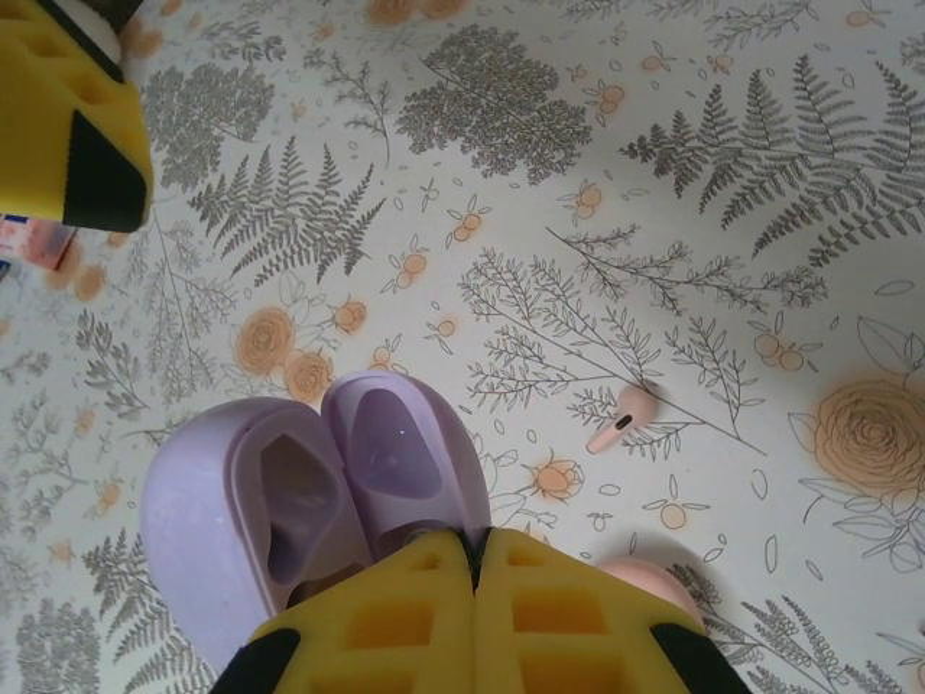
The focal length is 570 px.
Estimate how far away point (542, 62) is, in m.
0.310
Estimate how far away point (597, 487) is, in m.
0.231
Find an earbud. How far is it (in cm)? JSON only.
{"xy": [638, 405], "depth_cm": 22.5}
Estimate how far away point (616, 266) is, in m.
0.258
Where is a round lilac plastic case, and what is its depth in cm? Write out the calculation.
Position in the image: (275, 499)
Endpoints: (150, 572), (458, 417)
Size in the image = sqrt((458 - 150)**2 + (572 - 417)**2) = 345 px
True size ~ 5.0 cm
Depth = focal length * true size / size in the image = 570 * 5.0 / 345 = 8.3 cm
